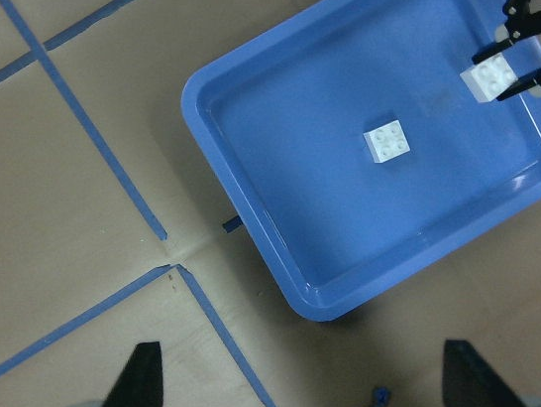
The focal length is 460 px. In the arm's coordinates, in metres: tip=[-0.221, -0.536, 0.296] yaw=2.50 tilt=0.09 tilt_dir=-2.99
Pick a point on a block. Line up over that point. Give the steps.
Block: at (386, 141)
Where the gripper would land: (264, 229)
Gap right in the image ≈ 0.121 m
Gap up in the image ≈ 0.082 m
Image right, in the arm's axes = (cos(yaw), sin(yaw)) = (cos(2.50), sin(2.50)) = (-0.801, 0.598)
Image up, in the arm's axes = (-sin(yaw), cos(yaw)) = (-0.598, -0.801)
Move = gap right × image right + gap up × image up = 0.121 × (-0.801, 0.598) + 0.082 × (-0.598, -0.801) = (-0.146, 0.007) m
New position = tip + move = (-0.221, -0.536) + (-0.146, 0.007) = (-0.367, -0.529) m
Length of the move = √((-0.146)² + 0.007²) = 0.146 m
Already lined up (within 0.02 m)? 0.146 ≥ 0.02, so no
